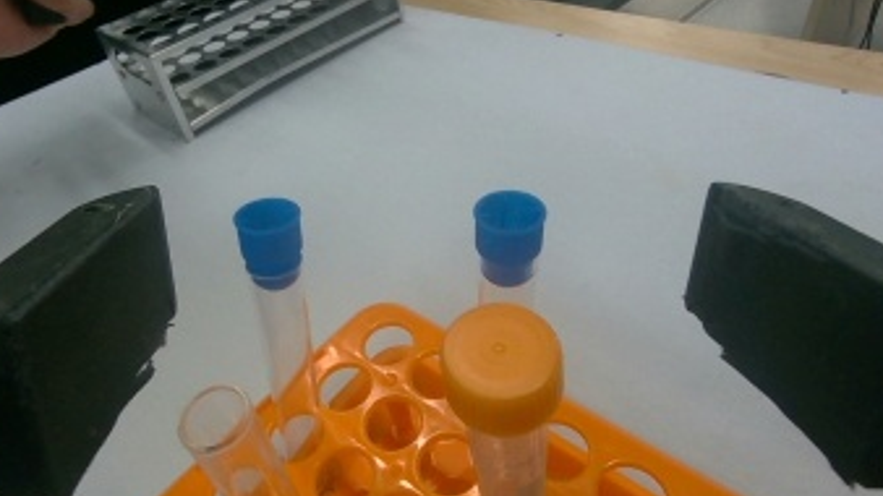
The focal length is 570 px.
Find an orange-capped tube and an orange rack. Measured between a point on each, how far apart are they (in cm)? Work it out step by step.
Orange-capped tube: at (502, 351), depth ~ 9.7 cm
Orange rack: at (382, 468), depth ~ 16.8 cm
Gap across the image ~ 5.6 cm
Depth gap = 16.8 - 9.7 = 7.1 cm
Total distance = sqrt(gap across the image**2 + depth gap**2) = sqrt(5.6**2 + 7.1**2) = 9.0 cm
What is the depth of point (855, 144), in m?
0.312
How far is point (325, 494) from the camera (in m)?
0.168
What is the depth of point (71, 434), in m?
0.067
